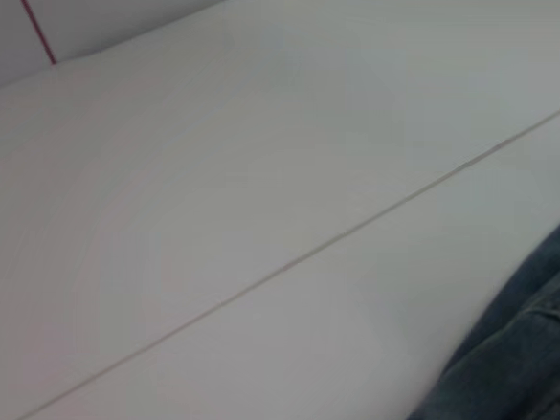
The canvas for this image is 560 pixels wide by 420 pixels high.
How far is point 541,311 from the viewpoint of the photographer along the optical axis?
0.927 ft

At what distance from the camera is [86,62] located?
762mm

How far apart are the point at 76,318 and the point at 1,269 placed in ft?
0.340

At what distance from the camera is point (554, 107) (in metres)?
0.455

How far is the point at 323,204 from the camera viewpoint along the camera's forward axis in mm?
417

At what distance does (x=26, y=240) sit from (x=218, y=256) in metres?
0.175

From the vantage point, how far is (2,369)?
353mm

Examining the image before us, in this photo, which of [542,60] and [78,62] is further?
[78,62]

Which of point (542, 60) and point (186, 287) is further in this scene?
point (542, 60)

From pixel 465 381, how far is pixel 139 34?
66.6cm

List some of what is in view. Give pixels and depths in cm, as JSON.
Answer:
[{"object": "shorts", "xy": [523, 380], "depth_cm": 25.5}]

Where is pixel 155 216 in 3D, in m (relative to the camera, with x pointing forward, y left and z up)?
(0.454, 0.097, -0.005)

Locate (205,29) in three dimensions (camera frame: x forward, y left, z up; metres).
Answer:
(0.805, 0.102, 0.247)

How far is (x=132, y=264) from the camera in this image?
410mm

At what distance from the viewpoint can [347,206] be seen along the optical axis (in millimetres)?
409

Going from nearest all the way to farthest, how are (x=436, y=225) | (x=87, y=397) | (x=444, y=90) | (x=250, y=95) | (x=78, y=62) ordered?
1. (x=87, y=397)
2. (x=436, y=225)
3. (x=444, y=90)
4. (x=250, y=95)
5. (x=78, y=62)

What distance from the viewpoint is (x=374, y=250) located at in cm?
36.6

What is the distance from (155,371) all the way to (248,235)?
0.119 m
